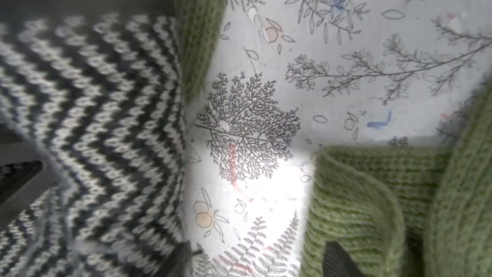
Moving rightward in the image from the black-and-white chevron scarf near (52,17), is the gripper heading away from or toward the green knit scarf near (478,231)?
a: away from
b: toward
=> b
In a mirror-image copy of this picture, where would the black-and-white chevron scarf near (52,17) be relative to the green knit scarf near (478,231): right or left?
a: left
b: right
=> b
